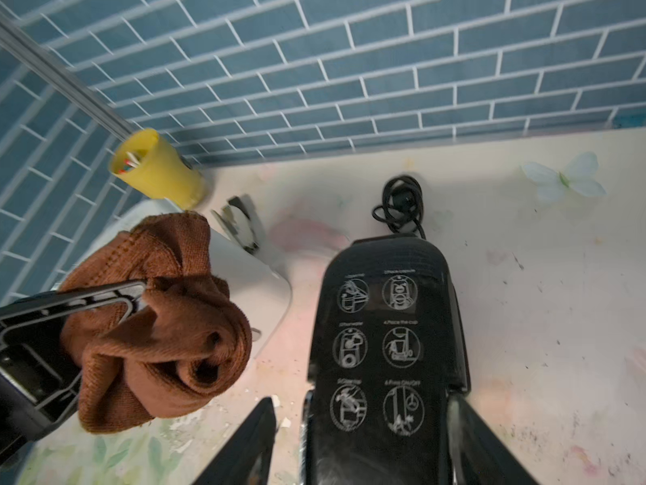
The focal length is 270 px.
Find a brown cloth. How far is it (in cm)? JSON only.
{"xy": [162, 361], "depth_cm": 14.9}
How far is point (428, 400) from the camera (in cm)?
14.8
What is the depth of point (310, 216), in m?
0.56
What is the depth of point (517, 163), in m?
0.48
